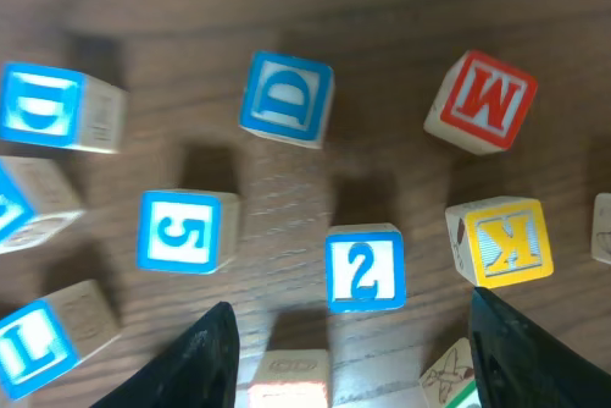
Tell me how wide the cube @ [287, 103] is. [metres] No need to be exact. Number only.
0.03
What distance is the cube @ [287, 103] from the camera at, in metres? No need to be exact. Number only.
0.15
